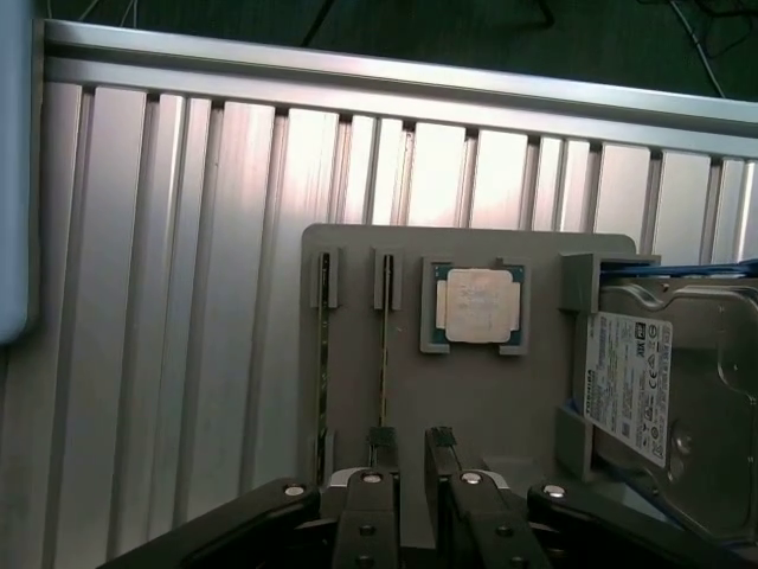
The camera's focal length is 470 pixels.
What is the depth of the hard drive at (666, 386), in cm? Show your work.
Physical size ≈ 9.9 cm
Endpoints: (666, 277), (666, 511)
Size in pixels = 511 − 277 = 234 px
Distance = focal length × physical size ÷ size in pixels = 470 × 9.9 ÷ 234 = 19.9 cm
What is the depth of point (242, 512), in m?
0.088
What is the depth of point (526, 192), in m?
0.295
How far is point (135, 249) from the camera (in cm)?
28.8
